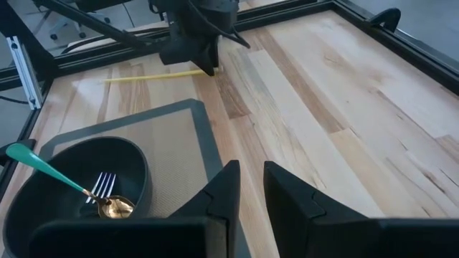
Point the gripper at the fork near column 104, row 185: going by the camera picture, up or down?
Down.
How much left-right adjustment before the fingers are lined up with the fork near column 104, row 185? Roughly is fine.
18 cm left.
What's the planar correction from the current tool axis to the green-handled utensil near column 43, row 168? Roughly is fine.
23 cm left, 8 cm down.
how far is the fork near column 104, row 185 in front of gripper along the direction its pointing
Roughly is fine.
16 cm.
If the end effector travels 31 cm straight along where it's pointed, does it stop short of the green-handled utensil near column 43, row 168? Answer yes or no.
No.
